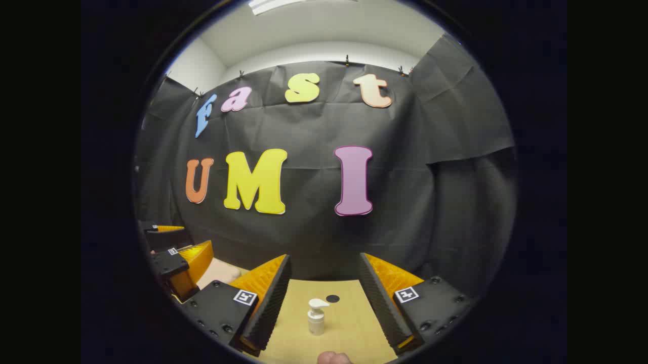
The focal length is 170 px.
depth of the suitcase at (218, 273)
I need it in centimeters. 64.4 cm
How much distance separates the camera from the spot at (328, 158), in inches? 26.7 in
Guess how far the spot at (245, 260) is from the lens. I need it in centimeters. 74.0 cm
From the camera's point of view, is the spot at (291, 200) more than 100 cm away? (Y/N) N
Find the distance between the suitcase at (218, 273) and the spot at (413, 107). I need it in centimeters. 152.2 cm
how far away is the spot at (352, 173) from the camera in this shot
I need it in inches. 26.3 in
